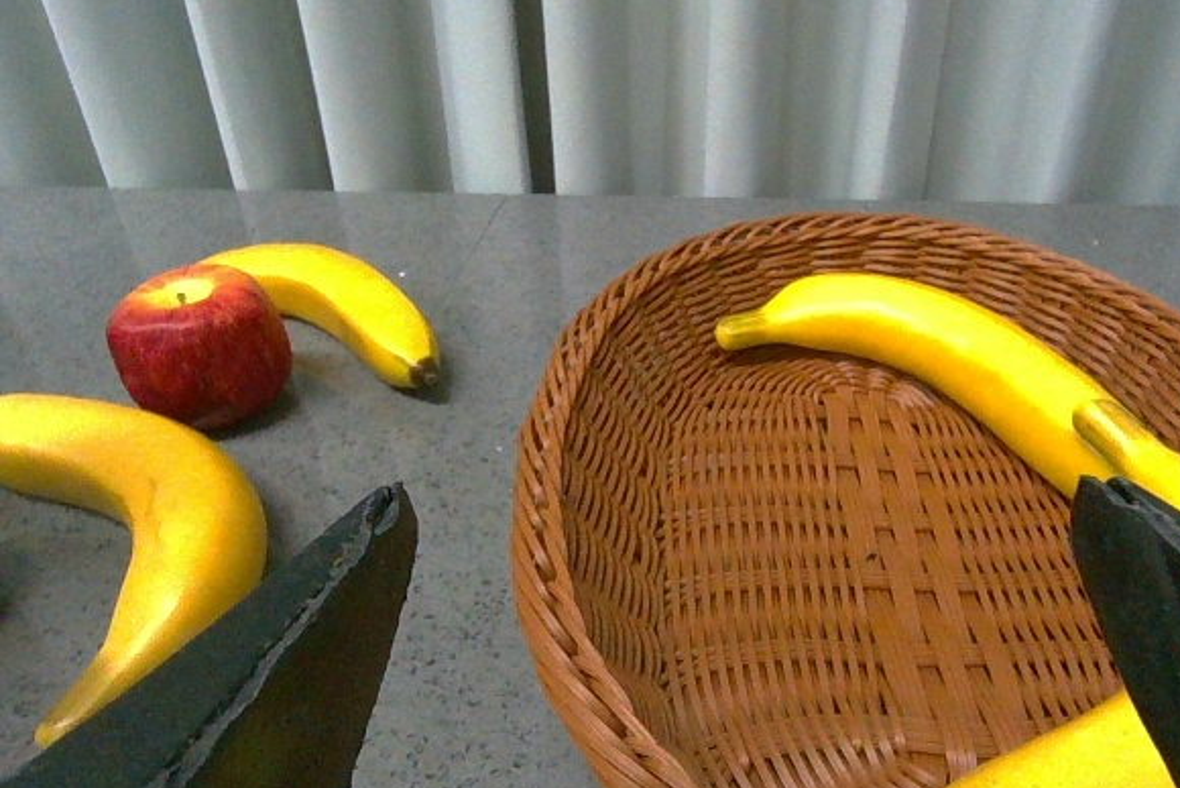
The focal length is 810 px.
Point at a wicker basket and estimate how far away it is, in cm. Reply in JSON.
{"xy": [798, 585], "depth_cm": 27.8}
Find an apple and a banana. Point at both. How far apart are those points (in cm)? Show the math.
Apple: at (196, 334), depth ≈ 34.2 cm
Banana: at (318, 284), depth ≈ 42.3 cm
Gap in the image plane ≈ 3.1 cm
Depth gap = 42.3 - 34.2 = 8.1 cm
Straight-line distance = sqrt(gap in the image plane^2 + depth gap^2) = sqrt(3.1^2 + 8.1^2) = 8.7 cm
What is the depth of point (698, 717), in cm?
23.6
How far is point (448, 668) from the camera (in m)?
0.261
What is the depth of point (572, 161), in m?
0.624
